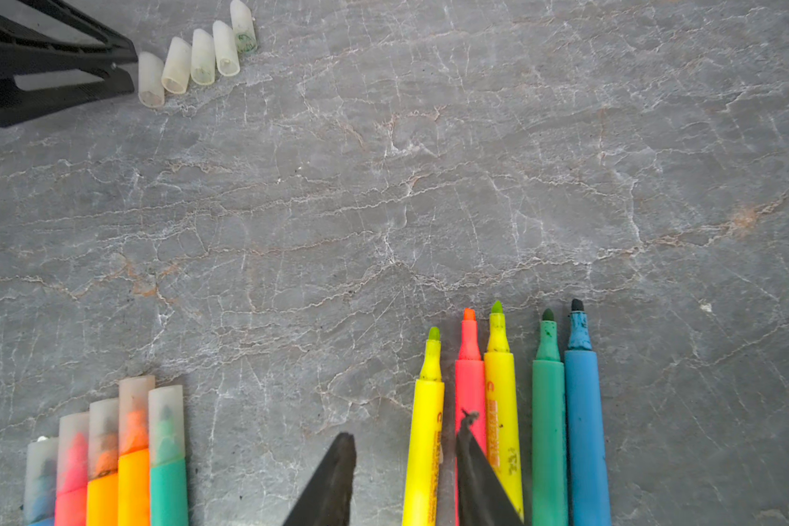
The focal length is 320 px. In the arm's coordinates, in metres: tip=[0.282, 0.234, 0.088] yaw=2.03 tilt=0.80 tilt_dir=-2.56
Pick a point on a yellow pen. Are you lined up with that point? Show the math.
Yellow pen: pixel (422, 477)
Going straight down, the gripper lands at: (414, 425)
Gap right in the picture: about 0.004 m
Gap up in the picture: about -0.021 m
Picture right, in the arm's axes = (cos(yaw), sin(yaw)) = (cos(2.03), sin(2.03)) = (-0.443, 0.896)
Picture up, in the arm's axes = (-sin(yaw), cos(yaw)) = (-0.896, -0.443)
Move = gap right * picture right + gap up * picture up = 0.004 * (-0.443, 0.896) + (-0.021) * (-0.896, -0.443) = (0.017, 0.013) m
Goal = tip + move = (0.282, 0.234) + (0.017, 0.013) = (0.299, 0.247) m
Distance to move = sqrt(0.017^2 + 0.013^2) = 0.021 m
Lined up (within 0.02 m)? 0.021 >= 0.02, so no
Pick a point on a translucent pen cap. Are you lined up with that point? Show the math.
Translucent pen cap: pixel (166, 399)
Going straight down, the gripper lands at: (414, 425)
Gap right in the picture: about -0.130 m
Gap up in the picture: about 0.012 m
Picture right, in the arm's axes = (cos(yaw), sin(yaw)) = (cos(2.03), sin(2.03)) = (-0.443, 0.896)
Picture up, in the arm's axes = (-sin(yaw), cos(yaw)) = (-0.896, -0.443)
Move = gap right * picture right + gap up * picture up = -0.130 * (-0.443, 0.896) + 0.012 * (-0.896, -0.443) = (0.047, -0.122) m
Goal = tip + move = (0.282, 0.234) + (0.047, -0.122) = (0.329, 0.112) m
Distance to move = sqrt(0.047^2 + (-0.122)^2) = 0.131 m
Lined up (within 0.02 m)? 0.131 >= 0.02, so no
